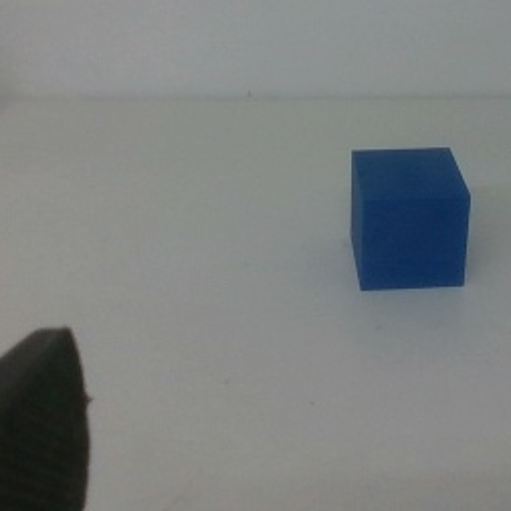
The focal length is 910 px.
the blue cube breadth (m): 0.054
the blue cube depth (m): 0.415
